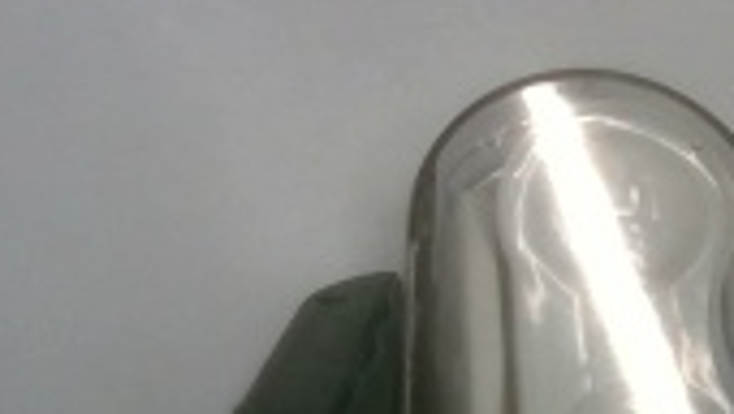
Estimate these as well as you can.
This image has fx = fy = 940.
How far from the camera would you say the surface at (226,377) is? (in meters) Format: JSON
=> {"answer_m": 0.113}
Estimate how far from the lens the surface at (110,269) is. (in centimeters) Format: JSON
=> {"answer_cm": 12.0}
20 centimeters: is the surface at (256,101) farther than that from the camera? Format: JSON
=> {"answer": false}
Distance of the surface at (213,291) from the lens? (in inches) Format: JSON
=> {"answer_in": 4.6}
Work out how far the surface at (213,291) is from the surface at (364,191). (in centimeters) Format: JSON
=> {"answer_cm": 2.2}
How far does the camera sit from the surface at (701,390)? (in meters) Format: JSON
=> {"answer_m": 0.078}
